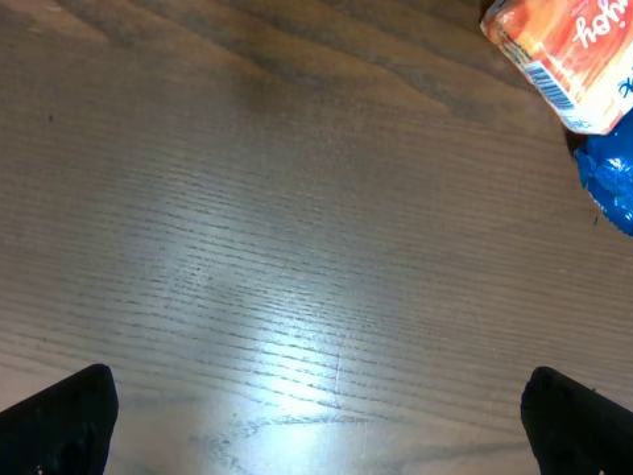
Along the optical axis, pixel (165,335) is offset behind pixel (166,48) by two inches.
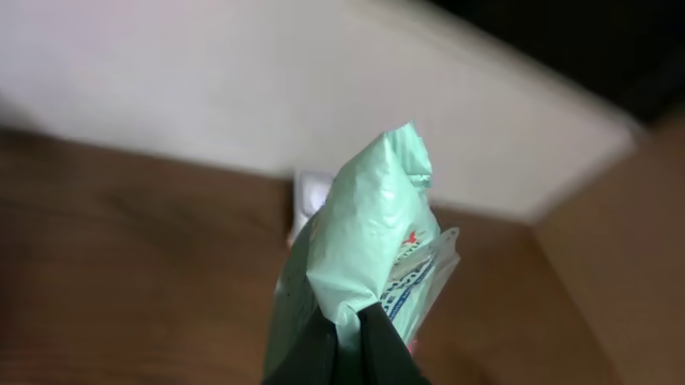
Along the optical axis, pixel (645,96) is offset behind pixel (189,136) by eight inches.
